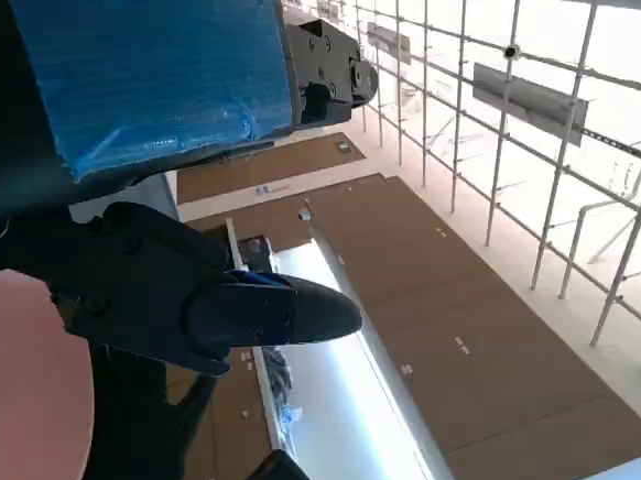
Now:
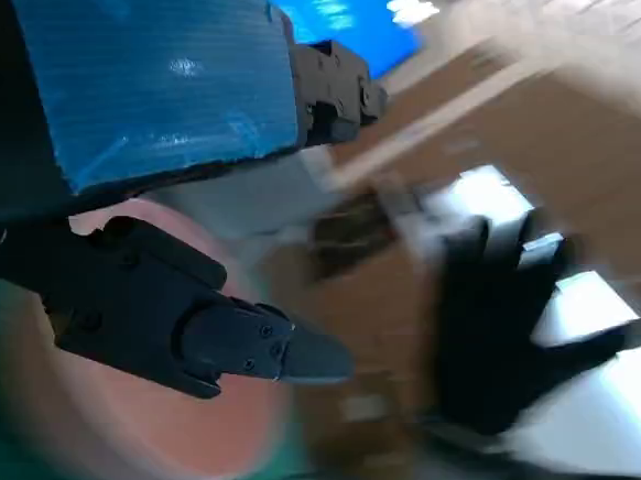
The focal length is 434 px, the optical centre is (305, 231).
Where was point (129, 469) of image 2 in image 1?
out of view
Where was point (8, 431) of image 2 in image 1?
out of view
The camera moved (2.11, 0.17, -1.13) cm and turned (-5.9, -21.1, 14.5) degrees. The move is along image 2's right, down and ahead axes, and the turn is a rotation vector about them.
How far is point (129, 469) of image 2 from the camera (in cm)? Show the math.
Match in image 1: out of view, so can't triangulate
Estimated depth ≈ 21.7 cm
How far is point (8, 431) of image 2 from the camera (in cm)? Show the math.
Match in image 1: out of view, so can't triangulate
Estimated depth ≈ 25.0 cm
